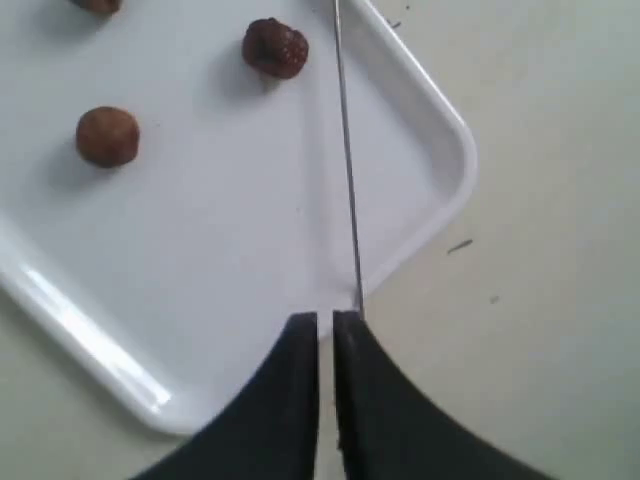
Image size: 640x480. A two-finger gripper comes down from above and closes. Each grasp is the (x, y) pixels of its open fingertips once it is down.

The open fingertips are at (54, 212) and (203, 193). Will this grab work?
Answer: No

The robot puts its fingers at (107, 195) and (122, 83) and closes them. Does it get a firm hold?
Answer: Yes

